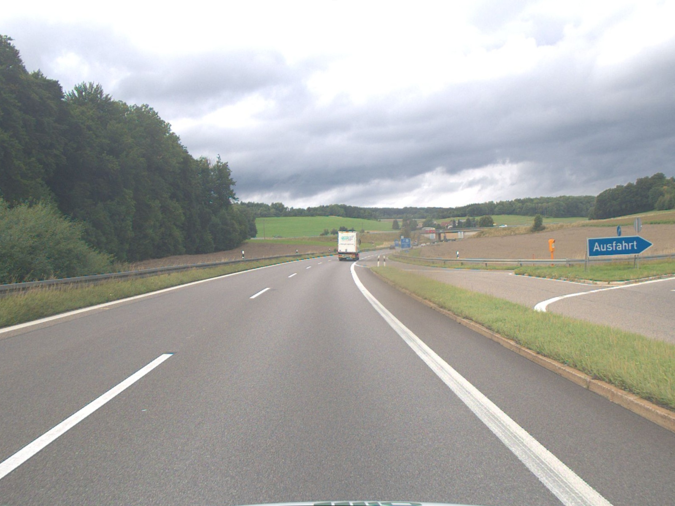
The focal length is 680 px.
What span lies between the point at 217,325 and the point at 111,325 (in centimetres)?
216

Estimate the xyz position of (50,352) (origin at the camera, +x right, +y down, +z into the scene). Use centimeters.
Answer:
(-431, 142, 1021)

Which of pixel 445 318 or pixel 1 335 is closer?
pixel 1 335

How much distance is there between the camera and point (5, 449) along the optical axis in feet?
17.2

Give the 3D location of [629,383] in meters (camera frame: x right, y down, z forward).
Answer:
(3.07, 1.31, 7.21)

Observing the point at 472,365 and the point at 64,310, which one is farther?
the point at 64,310

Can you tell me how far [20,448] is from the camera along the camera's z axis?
5253 millimetres

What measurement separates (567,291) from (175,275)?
16.6 m

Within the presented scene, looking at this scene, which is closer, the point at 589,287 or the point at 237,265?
the point at 589,287

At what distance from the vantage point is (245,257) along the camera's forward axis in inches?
2137

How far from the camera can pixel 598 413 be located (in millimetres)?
6628

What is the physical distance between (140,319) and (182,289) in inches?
444

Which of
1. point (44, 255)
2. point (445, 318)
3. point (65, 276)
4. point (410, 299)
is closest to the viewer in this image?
point (445, 318)

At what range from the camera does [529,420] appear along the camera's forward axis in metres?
6.29

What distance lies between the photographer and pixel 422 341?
11.8 m

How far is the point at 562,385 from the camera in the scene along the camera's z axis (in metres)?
7.94

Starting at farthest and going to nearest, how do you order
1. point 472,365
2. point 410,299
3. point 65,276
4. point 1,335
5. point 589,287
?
1. point 589,287
2. point 410,299
3. point 65,276
4. point 1,335
5. point 472,365

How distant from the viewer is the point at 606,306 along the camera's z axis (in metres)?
19.0

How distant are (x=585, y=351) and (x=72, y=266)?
52.7 feet

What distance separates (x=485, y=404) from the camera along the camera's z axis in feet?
22.9

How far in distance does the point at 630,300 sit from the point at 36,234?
58.0 feet

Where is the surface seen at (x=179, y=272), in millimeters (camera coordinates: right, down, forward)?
(-7456, 857, 32003)

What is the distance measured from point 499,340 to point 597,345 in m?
2.72
